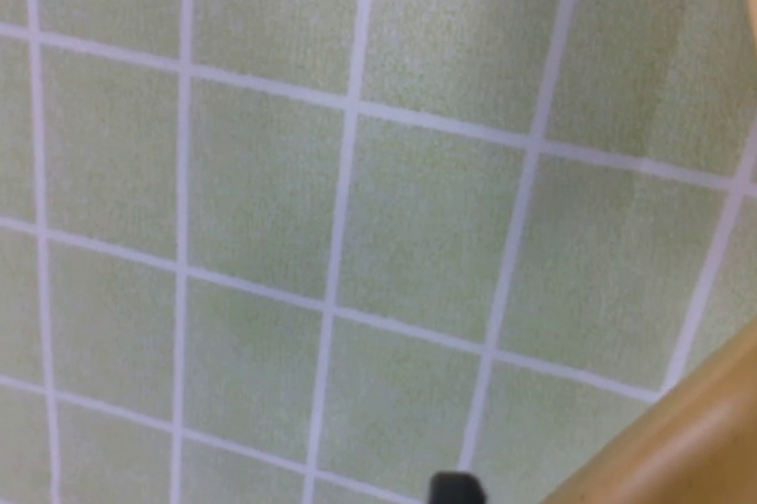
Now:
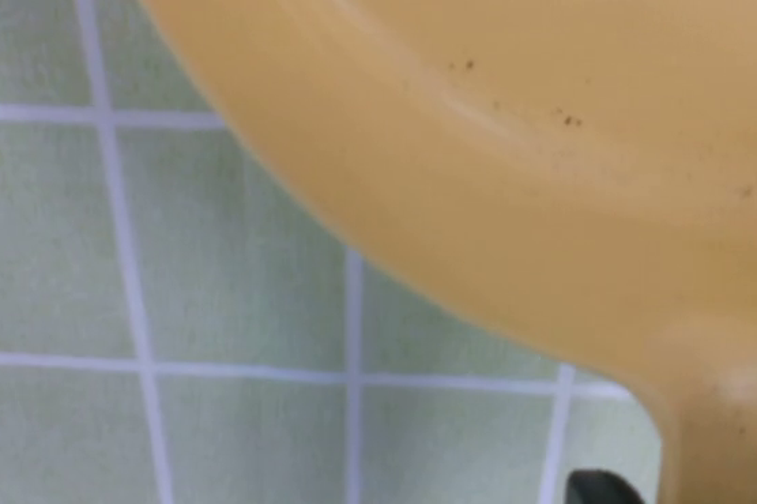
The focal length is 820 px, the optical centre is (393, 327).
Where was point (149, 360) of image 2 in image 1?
[490, 340]
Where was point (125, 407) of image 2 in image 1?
[454, 378]
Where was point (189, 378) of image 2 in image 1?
[520, 363]
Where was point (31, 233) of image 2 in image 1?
[436, 214]
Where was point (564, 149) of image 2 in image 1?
out of view
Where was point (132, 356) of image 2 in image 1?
[478, 333]
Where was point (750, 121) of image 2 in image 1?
out of view
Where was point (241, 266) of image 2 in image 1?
[603, 273]
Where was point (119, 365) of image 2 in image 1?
[463, 340]
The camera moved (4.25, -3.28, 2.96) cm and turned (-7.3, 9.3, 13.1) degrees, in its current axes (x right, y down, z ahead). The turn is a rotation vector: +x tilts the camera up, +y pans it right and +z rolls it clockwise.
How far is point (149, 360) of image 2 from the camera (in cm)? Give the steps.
Same point in image 1: (490, 340)
Lens distortion: small
With the camera's turn undone = (490, 340) rotated by (7.3, -9.3, -13.1) degrees = (346, 229)
Disparity in x = 346 - 149 = 197 px
Pixels from centre = 346 - 393 = -47 px
Depth = (focal length × move right - pixels from centre × move ahead) / disparity = (820 × 4.25 - (-47) × 2.96) / 197 = (3485 - (-139.12)) / 197 = 3624.12 / 197 = 18.4 cm
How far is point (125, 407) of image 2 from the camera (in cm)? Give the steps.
Same point in image 1: (454, 378)
Lens distortion: small
With the camera's turn undone = (454, 378) rotated by (7.3, -9.3, -13.1) degrees = (320, 274)
Disparity in x = 320 - 125 = 195 px
Pixels from centre = 320 - 393 = -73 px
Depth = (focal length × move right - pixels from centre × move ahead) / disparity = (820 × 4.25 - (-73) × 2.96) / 195 = (3485 - (-216.08)) / 195 = 3701.08 / 195 = 19.0 cm
